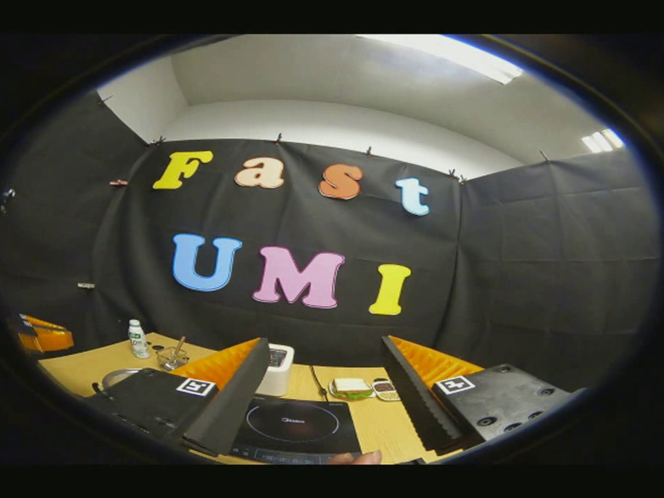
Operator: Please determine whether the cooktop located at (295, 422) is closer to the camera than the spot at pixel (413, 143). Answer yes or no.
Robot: Yes.
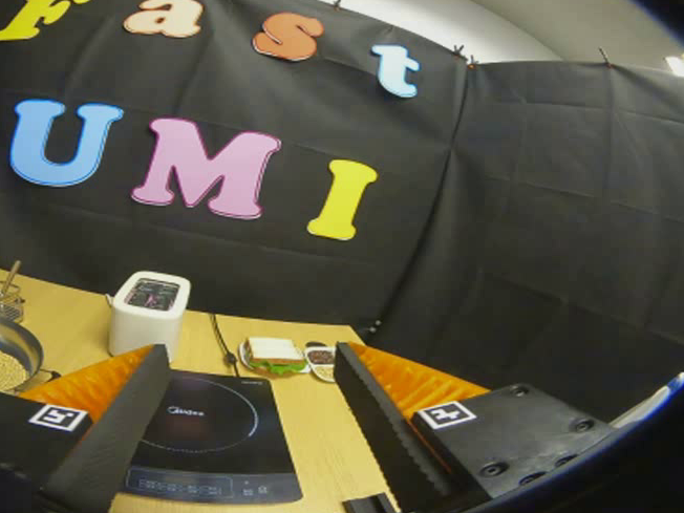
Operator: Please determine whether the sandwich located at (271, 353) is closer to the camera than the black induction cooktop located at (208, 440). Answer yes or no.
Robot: No.
